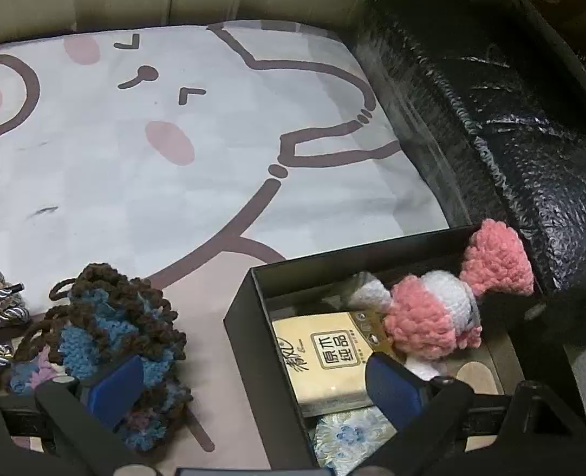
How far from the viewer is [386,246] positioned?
0.714ft

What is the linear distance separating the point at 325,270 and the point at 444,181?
0.171 metres

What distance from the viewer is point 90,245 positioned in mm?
225

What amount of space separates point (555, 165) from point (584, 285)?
0.346 ft

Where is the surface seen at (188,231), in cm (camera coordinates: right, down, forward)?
(-6.6, -0.4, 25.1)

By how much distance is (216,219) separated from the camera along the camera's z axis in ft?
0.856

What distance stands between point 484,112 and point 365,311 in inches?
7.94

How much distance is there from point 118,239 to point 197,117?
0.119 meters

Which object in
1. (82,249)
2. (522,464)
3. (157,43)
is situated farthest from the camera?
(157,43)

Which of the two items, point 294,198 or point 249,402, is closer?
point 249,402

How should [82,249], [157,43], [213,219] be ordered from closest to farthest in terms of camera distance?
[82,249]
[213,219]
[157,43]

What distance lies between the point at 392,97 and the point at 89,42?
0.933 feet

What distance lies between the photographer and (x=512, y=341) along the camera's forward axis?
0.863 ft

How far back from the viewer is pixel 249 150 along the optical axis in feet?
0.976

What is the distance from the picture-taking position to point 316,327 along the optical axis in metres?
0.212

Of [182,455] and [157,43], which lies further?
[157,43]

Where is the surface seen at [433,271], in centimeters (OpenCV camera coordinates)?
(9.0, 2.0, 24.8)

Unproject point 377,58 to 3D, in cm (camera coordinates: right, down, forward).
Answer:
(8.7, -18.0, 37.1)

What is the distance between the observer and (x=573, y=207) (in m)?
0.283

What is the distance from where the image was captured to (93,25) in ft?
1.026

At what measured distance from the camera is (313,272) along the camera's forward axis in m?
0.210

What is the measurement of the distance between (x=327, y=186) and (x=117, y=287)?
0.595 feet
